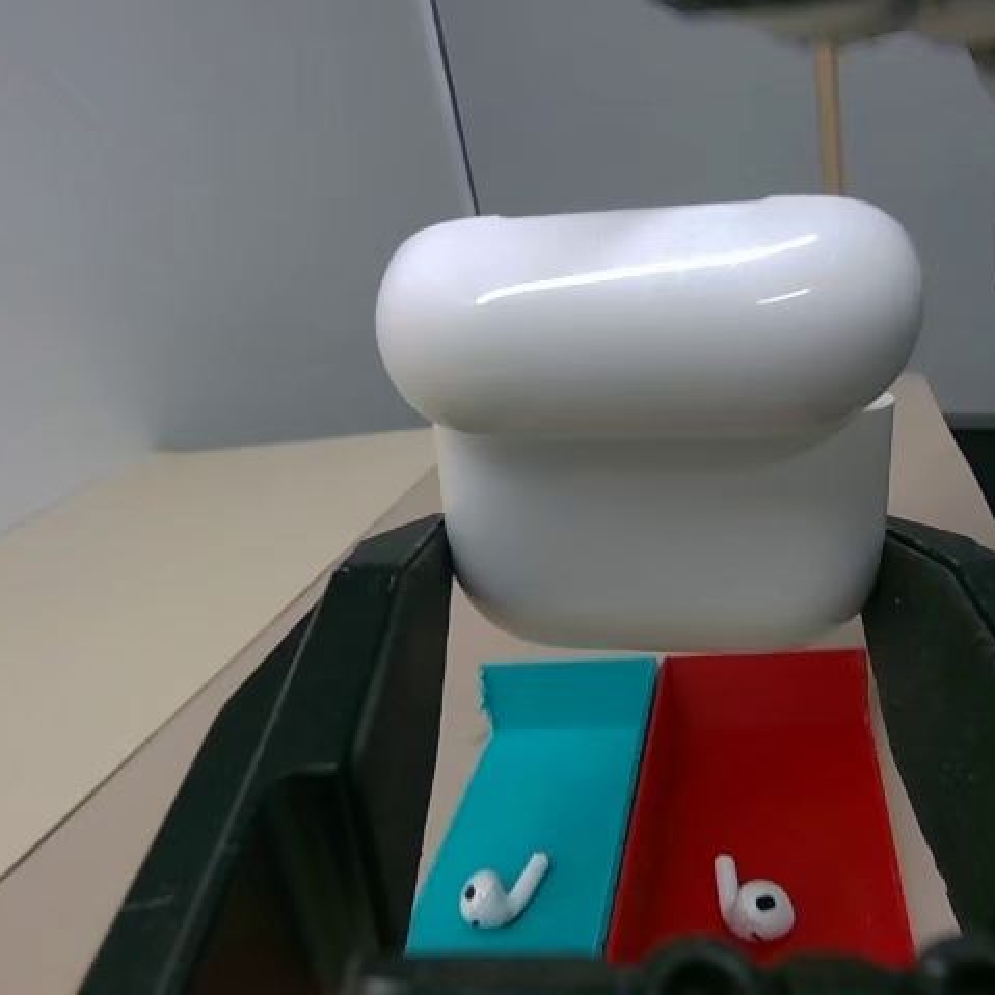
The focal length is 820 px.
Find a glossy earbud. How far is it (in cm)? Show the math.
Location: (755, 910)
Edge pixels: (716, 886), (787, 929)
Size in the image = sqrt((787 - 716)**2 + (929 - 886)**2) = 83 px
Real size ~ 2.2 cm
Distance = focal length * real size / size in the image = 820 * 2.2 / 83 = 21.7 cm
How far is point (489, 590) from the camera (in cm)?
9.4
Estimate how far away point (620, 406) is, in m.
0.075
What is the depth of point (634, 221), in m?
0.075
